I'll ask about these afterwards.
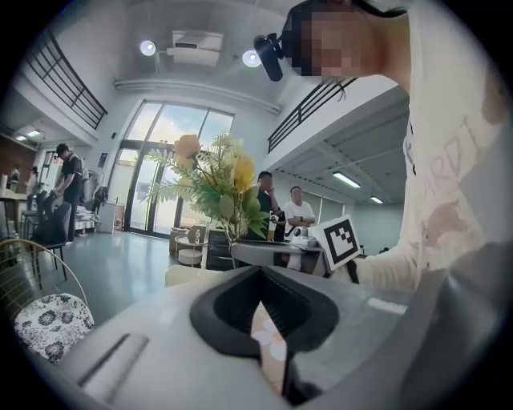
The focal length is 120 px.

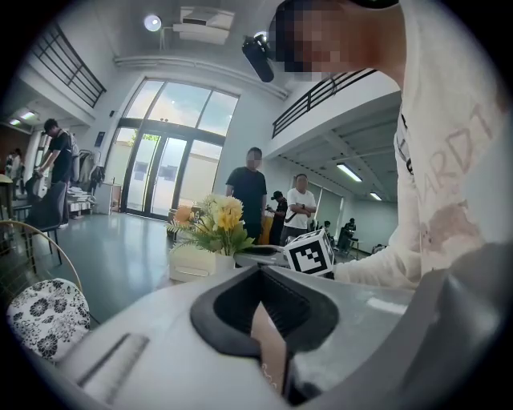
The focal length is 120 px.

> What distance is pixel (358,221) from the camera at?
Around 4.3 m.
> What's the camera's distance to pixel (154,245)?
Maybe 1.6 m.
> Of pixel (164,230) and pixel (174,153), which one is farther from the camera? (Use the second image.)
pixel (174,153)
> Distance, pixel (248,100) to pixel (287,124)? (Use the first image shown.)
It's about 1.7 m.
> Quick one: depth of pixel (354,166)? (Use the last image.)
Close to 2.6 m.
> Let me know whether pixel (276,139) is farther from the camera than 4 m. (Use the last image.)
Nope
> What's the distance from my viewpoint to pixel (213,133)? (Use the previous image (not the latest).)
It's about 3.3 m away.
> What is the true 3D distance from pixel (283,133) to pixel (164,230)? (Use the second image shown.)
~3.4 m
